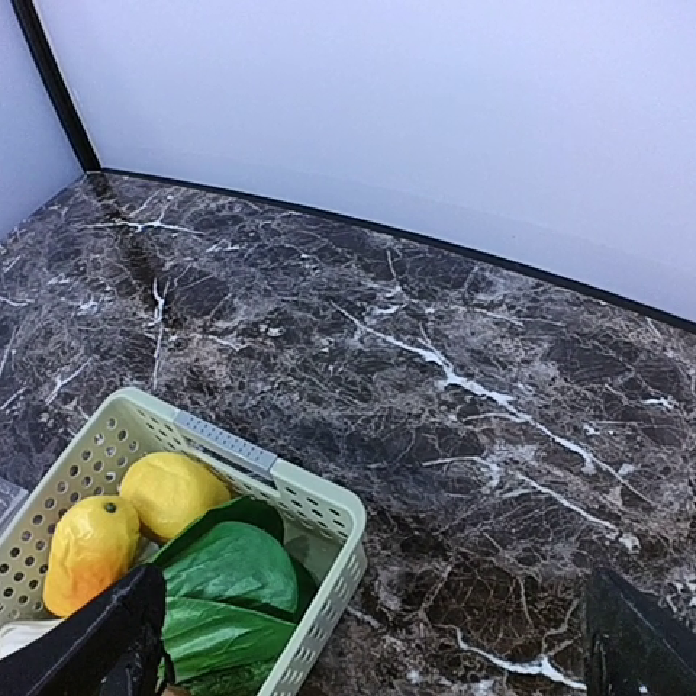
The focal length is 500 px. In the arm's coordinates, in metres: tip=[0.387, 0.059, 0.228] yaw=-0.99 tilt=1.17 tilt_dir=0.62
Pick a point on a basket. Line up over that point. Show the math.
Basket: at (132, 427)
Spot straight below the gripper: (413, 674)
Error right in the image ≈ -0.196 m
Error up in the image ≈ 0.156 m
Image right, in the arm's axes = (cos(yaw), sin(yaw)) = (cos(-0.99), sin(-0.99)) = (0.549, -0.836)
Image up, in the arm's axes = (-sin(yaw), cos(yaw)) = (0.836, 0.549)
Move = error right * image right + error up * image up = -0.196 * (0.549, -0.836) + 0.156 * (0.836, 0.549) = (0.023, 0.249) m
New position = tip + move = (0.387, 0.059) + (0.023, 0.249) = (0.410, 0.308) m
Distance to move = sqrt(0.023^2 + 0.249^2) = 0.250 m
Already lined up (within 0.02 m)? 0.250 >= 0.02, so no
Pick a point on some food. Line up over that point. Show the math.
Food: at (171, 489)
Spot straight below the gripper: (413, 674)
Error right in the image ≈ -0.147 m
Error up in the image ≈ 0.104 m
Image right, in the arm's axes = (cos(yaw), sin(yaw)) = (cos(-0.99), sin(-0.99)) = (0.549, -0.836)
Image up, in the arm's axes = (-sin(yaw), cos(yaw)) = (0.836, 0.549)
Move = error right * image right + error up * image up = -0.147 * (0.549, -0.836) + 0.104 * (0.836, 0.549) = (0.006, 0.180) m
New position = tip + move = (0.387, 0.059) + (0.006, 0.180) = (0.393, 0.239) m
Distance to move = sqrt(0.006^2 + 0.180^2) = 0.180 m
Already lined up (within 0.02 m)? 0.180 >= 0.02, so no
